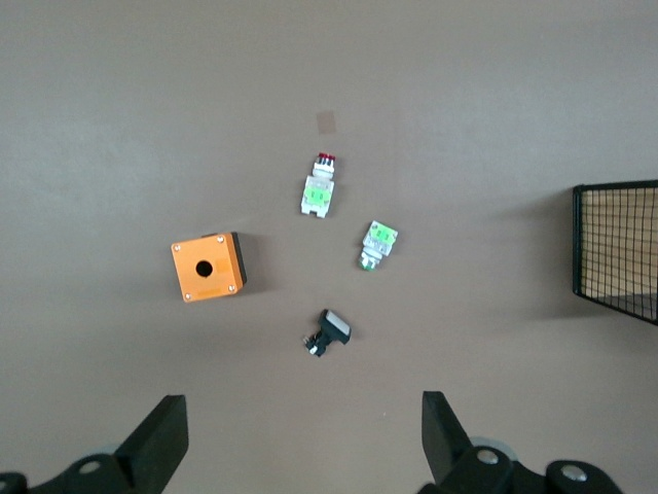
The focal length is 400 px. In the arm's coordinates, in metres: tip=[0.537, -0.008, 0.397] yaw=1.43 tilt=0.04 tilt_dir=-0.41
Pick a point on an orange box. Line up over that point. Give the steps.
Orange box: at (207, 269)
Where the gripper would land: (328, 258)
Gap right in the picture ≈ -0.157 m
Gap up in the picture ≈ -0.004 m
Picture right, in the arm's axes = (cos(yaw), sin(yaw)) = (cos(1.43), sin(1.43)) = (0.140, 0.990)
Picture up, in the arm's axes = (-sin(yaw), cos(yaw)) = (-0.990, 0.140)
Move = gap right · picture right + gap up · picture up = -0.157 · (0.140, 0.990) + (-0.004) · (-0.990, 0.140) = (-0.018, -0.156) m
New position = tip + move = (0.537, -0.008) + (-0.018, -0.156) = (0.519, -0.164) m
Distance to move = √((-0.018)² + (-0.156)²) = 0.157 m
Lined up already (within 0.02 m)? 0.157 ≥ 0.02, so no
